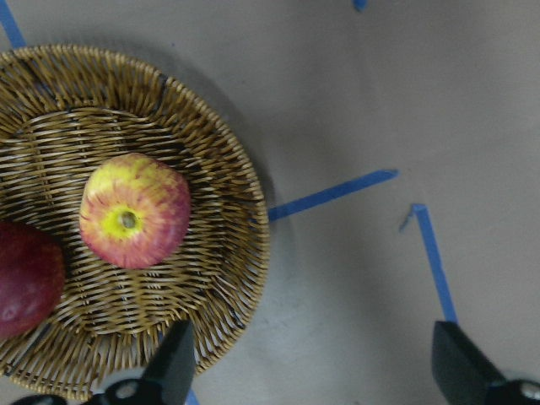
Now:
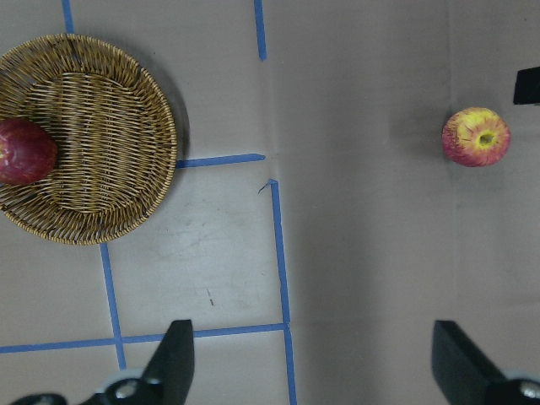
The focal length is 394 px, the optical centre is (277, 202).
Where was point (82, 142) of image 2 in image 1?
hidden
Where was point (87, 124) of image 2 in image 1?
hidden
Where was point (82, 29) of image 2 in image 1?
[38, 34]
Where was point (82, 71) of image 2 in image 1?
[60, 108]
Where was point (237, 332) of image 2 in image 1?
out of view
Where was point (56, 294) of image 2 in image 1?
out of view
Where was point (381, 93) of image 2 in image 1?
out of view
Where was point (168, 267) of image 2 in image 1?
[280, 372]
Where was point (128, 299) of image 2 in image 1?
out of view
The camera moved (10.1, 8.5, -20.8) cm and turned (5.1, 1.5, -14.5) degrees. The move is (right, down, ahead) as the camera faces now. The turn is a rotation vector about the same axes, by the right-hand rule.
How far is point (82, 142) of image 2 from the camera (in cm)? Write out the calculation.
In image 1: hidden, so can't triangulate
Depth by eye ≈ 49.8 cm
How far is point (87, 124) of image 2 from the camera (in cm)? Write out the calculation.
In image 1: hidden, so can't triangulate
Depth by eye ≈ 49.4 cm
